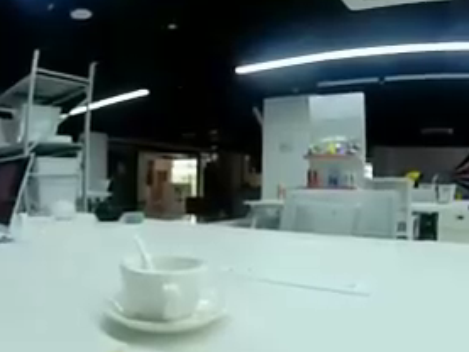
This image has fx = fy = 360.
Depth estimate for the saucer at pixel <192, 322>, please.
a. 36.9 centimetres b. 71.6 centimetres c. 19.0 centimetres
a
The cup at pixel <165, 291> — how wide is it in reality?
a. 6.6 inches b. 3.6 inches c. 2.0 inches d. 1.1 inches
b
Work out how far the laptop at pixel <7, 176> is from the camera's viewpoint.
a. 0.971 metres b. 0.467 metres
a
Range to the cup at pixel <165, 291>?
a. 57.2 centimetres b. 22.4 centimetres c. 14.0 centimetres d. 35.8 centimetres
d
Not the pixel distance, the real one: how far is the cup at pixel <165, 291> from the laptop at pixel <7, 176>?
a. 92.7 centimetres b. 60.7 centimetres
a
